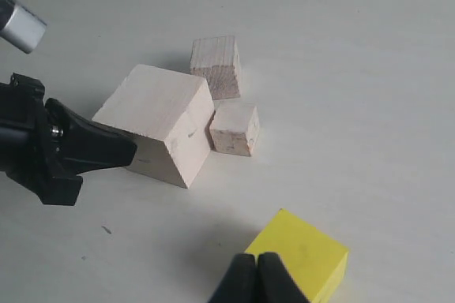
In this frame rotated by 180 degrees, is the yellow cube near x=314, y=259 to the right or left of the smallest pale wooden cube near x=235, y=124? Left
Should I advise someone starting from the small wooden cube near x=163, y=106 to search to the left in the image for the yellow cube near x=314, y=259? No
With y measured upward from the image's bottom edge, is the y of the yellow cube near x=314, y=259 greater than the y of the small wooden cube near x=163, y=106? No
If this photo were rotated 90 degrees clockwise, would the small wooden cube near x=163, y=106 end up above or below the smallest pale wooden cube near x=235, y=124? Above
